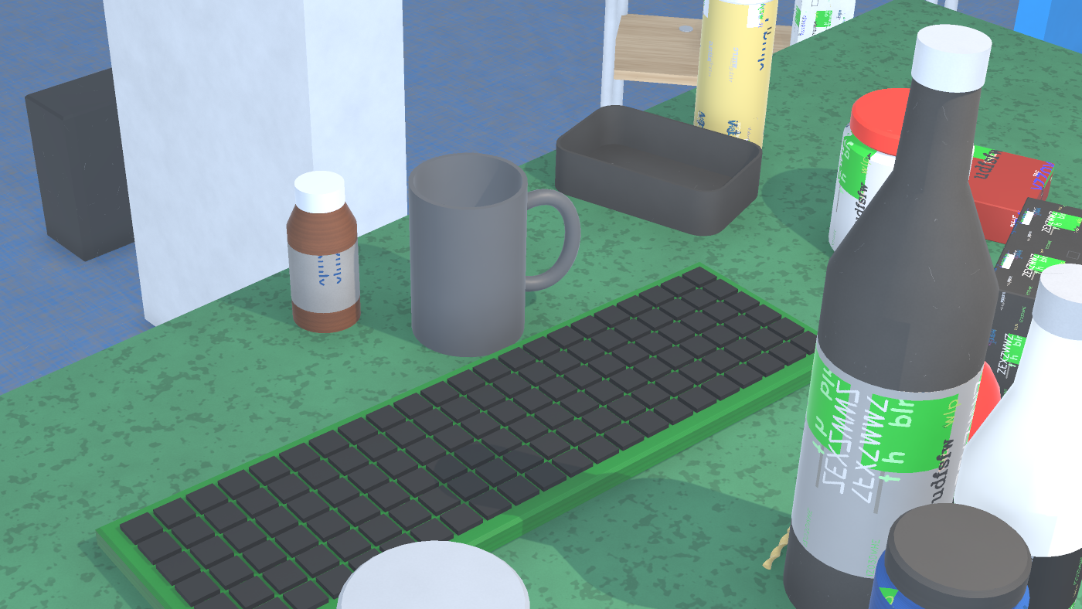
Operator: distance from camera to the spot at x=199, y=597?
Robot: approx. 77.7 centimeters
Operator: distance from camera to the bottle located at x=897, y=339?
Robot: approx. 69.3 centimeters
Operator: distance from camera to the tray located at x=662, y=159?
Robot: approx. 120.1 centimeters
